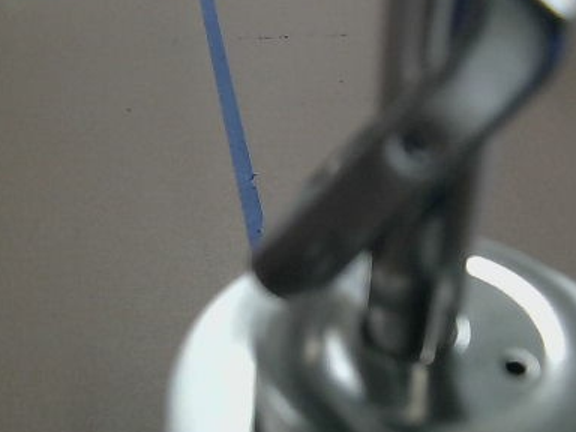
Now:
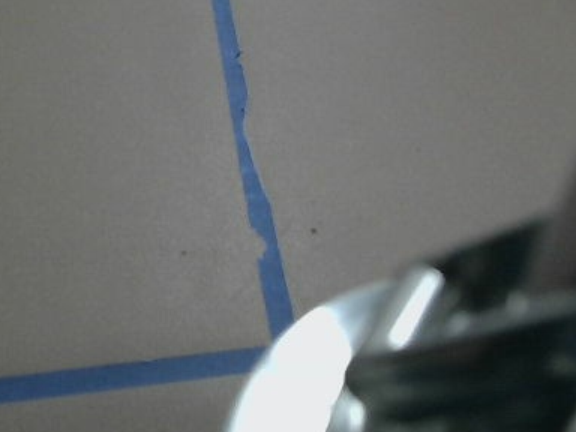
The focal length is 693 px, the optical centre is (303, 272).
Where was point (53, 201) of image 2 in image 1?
[81, 329]
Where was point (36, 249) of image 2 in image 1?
[67, 378]
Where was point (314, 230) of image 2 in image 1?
hidden
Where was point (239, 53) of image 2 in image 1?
[253, 175]
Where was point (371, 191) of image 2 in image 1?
hidden
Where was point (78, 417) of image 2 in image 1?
out of view
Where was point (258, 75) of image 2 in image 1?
[272, 196]
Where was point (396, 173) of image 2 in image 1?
hidden
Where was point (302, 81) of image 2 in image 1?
hidden
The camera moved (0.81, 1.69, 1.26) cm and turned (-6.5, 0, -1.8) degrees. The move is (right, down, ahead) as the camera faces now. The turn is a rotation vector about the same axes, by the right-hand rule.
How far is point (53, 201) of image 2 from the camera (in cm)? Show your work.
In image 1: (81, 329)
Lens distortion: small
Corrected for the turn = (81, 329) rotated by (6.5, 0, 1.8) degrees = (81, 243)
Shift in y = 243 − 201 = 42 px
Pixels from centre = 243 − 272 = -29 px
Depth = (focal length × move down − pixels from centre × move ahead) ÷ shift = (693 × 1.69 − (-29) × 1.26) ÷ 42 = (1171.17 − (-36.54)) ÷ 42 = 1207.71 ÷ 42 = 28.8 cm
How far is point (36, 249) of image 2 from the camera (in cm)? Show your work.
In image 1: (67, 378)
Lens distortion: small
Corrected for the turn = (67, 378) rotated by (6.5, 0, 1.8) degrees = (67, 291)
Shift in y = 291 − 249 = 42 px
Pixels from centre = 291 − 272 = 19 px
Depth = (focal length × move down − pixels from centre × move ahead) ÷ shift = (693 × 1.69 − 19 × 1.26) ÷ 42 = (1171.17 − 23.94) ÷ 42 = 1147.23 ÷ 42 = 27.3 cm
